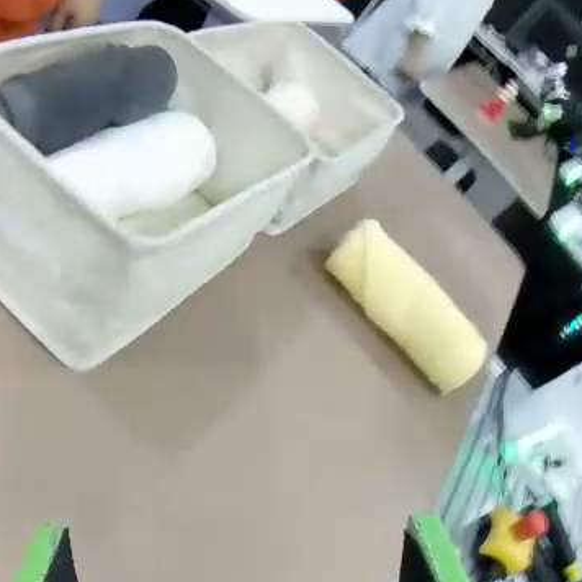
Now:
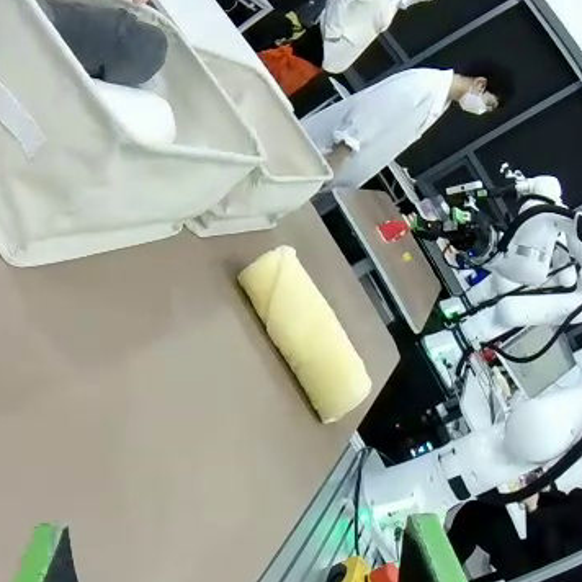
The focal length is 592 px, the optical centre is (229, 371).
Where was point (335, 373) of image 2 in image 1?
[445, 344]
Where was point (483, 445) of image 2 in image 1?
out of view
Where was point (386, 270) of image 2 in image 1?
[495, 155]
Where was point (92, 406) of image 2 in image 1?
[190, 487]
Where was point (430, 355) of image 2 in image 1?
[560, 236]
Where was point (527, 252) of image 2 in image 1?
out of view
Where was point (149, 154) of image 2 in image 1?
[171, 243]
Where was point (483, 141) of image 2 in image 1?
out of view
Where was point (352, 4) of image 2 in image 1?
out of view
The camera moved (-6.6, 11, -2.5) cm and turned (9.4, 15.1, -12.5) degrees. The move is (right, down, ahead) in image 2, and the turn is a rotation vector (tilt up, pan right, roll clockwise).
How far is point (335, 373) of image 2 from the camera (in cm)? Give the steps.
Match in image 1: (445, 344)
Lens distortion: too large to triangulate
Estimated depth ~ 68.6 cm
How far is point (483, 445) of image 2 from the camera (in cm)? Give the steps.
Match in image 1: out of view, so can't triangulate
Estimated depth ~ 96.6 cm
